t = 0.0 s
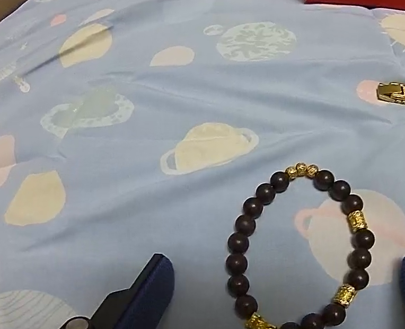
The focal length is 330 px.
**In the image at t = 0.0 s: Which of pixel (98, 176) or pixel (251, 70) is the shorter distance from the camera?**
pixel (98, 176)

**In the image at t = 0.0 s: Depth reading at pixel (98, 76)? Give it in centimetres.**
around 21.1 cm

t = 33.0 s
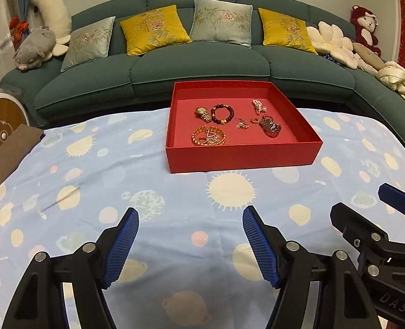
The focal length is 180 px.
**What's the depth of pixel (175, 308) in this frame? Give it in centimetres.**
around 14.2 cm

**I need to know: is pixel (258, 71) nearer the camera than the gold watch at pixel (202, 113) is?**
no

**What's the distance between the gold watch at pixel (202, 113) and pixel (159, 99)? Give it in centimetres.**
around 62.1 cm

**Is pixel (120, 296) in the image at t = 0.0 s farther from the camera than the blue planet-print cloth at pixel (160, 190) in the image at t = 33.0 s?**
no

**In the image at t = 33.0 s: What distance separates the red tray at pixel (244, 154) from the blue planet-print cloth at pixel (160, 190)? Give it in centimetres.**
around 12.5 cm

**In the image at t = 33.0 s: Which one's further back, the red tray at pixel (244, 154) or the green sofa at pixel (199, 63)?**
the green sofa

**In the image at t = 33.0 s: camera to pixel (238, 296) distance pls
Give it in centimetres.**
around 15.1 cm

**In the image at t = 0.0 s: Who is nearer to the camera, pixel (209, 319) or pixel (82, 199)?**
pixel (209, 319)

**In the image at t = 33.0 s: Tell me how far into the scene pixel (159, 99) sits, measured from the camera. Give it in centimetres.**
around 88.6 cm

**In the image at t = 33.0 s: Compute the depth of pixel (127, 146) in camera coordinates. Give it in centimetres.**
around 31.1 cm

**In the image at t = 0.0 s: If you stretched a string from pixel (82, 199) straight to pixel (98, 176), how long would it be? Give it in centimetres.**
around 1.4 cm

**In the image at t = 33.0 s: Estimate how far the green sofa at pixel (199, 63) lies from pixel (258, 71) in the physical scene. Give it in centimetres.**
around 29.5 cm

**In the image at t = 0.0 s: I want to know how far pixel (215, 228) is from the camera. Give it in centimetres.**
around 12.7 cm

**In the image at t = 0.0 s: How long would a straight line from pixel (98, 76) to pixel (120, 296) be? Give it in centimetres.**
around 16.0 cm

